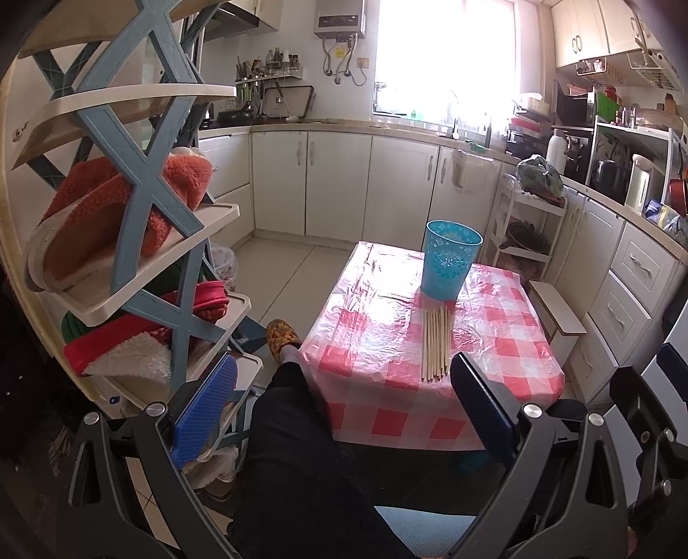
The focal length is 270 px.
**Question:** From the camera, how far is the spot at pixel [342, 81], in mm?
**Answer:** 1546 millimetres.

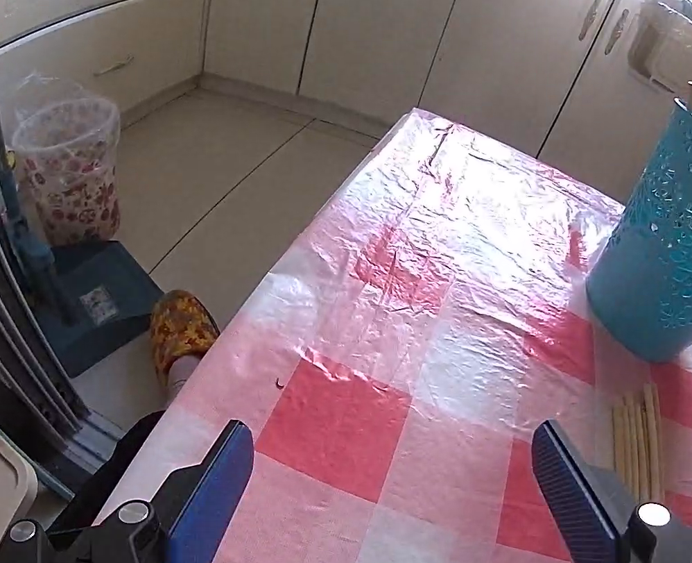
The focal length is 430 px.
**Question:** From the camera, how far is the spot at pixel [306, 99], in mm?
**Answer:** 1246 millimetres.

